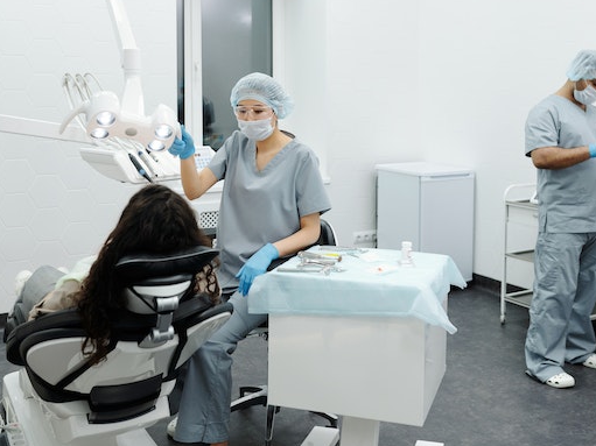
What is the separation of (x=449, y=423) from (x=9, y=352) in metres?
1.72

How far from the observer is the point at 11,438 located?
2666 millimetres

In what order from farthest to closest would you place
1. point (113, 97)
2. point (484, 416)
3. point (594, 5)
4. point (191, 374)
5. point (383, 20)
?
point (383, 20), point (594, 5), point (484, 416), point (191, 374), point (113, 97)

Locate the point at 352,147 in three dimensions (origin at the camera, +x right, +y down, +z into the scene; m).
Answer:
(0.36, -0.49, 4.96)

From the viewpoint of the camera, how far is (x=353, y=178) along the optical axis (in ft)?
16.4

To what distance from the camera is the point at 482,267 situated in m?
4.87

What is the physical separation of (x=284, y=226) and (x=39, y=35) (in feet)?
6.57

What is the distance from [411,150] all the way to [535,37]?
3.97ft

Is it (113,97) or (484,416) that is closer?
(113,97)

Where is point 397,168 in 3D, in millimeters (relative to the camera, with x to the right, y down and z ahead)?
(624, -345, 4814)

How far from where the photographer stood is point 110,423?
2055 millimetres

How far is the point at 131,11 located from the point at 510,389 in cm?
274

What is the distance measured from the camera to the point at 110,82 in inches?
163

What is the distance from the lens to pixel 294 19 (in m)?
4.97

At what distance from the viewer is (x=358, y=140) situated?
16.3 feet

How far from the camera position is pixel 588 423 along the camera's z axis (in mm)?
2968

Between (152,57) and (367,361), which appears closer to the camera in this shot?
(367,361)

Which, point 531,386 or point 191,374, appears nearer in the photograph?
point 191,374

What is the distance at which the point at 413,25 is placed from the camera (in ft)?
16.7

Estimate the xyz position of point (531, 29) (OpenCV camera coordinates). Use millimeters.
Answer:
(1327, -1101, 4317)

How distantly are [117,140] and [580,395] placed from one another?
220cm

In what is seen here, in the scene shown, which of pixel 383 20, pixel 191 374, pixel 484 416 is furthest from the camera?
pixel 383 20

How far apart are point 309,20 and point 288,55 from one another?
31 cm
